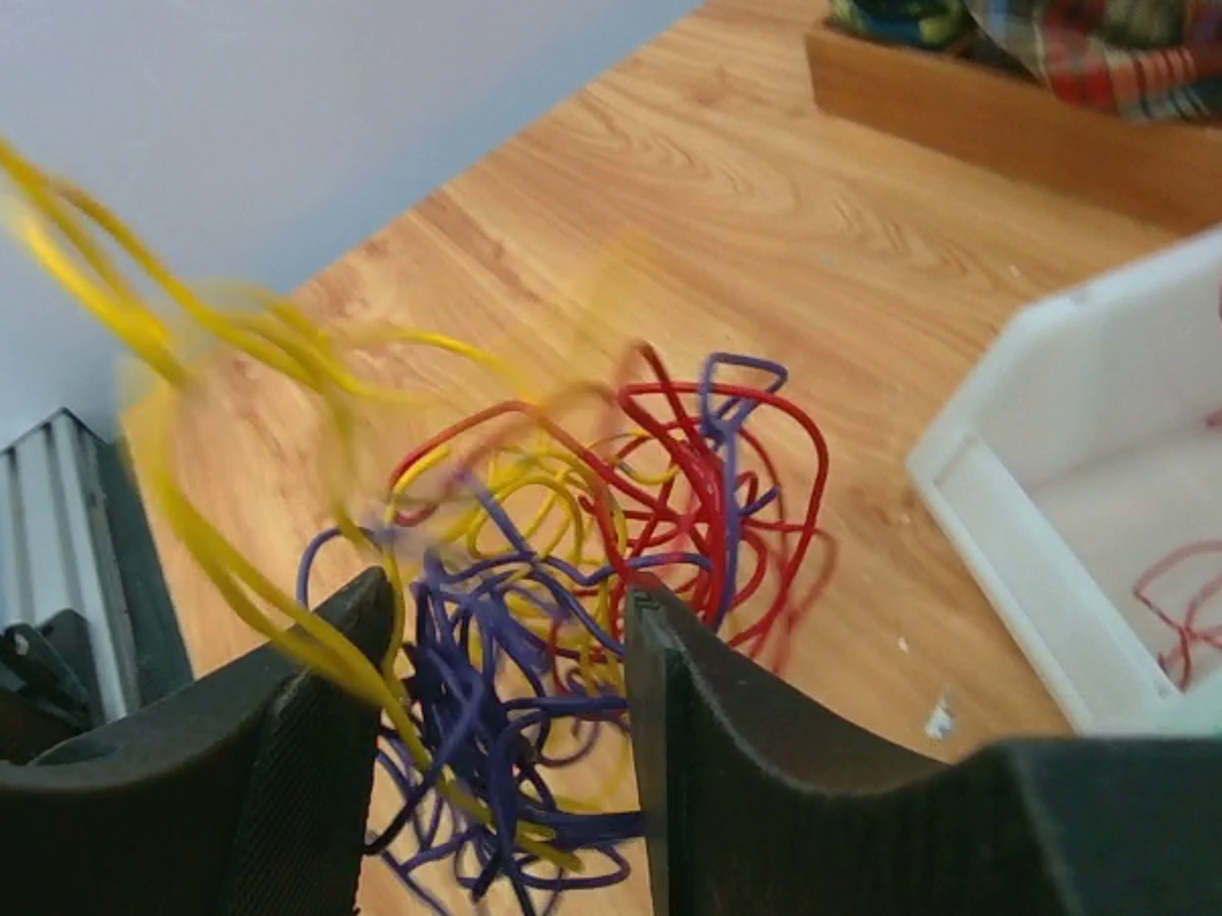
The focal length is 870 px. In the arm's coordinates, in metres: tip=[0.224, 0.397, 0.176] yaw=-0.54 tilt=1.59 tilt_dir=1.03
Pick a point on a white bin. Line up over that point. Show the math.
White bin: at (1075, 475)
Going straight down, the gripper lands at: (720, 884)
Offset right in the picture ≈ 0.142 m
Offset up in the picture ≈ 0.118 m
Picture right, in the arm's axes = (cos(yaw), sin(yaw)) = (cos(-0.54), sin(-0.54)) = (0.858, -0.514)
Picture up, in the arm's axes = (-sin(yaw), cos(yaw)) = (0.514, 0.858)
Move = offset right × picture right + offset up × picture up = 0.142 × (0.858, -0.514) + 0.118 × (0.514, 0.858) = (0.182, 0.028) m
New position = tip + move = (0.224, 0.397) + (0.182, 0.028) = (0.406, 0.425) m
Length of the move = √(0.182² + 0.028²) = 0.184 m
Lined up before the move (within 0.02 m)? 0.184 ≥ 0.02, so no
